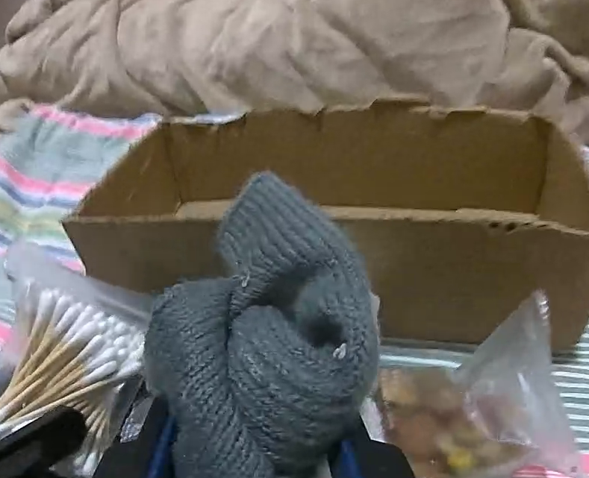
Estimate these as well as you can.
- depth excess of the spot at (139, 92) over the spot at (141, 273): 277 mm
- range to the spot at (27, 473): 112 mm
- viewer distance to the spot at (319, 474): 102 mm
- Distance (the spot at (139, 92), the spot at (301, 363)): 479 mm
- depth reading for the spot at (301, 363): 98 mm
- the spot at (250, 82) camera depth: 440 mm
- Euclidean distance the spot at (319, 474) to the spot at (77, 375): 103 mm
